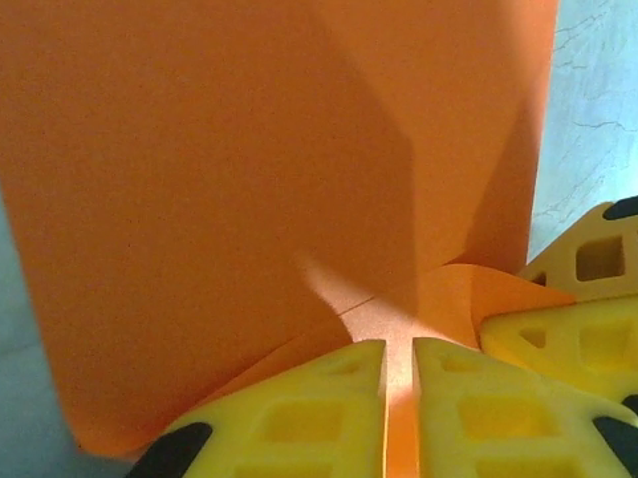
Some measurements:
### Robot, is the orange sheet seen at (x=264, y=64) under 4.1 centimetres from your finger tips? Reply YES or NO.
NO.

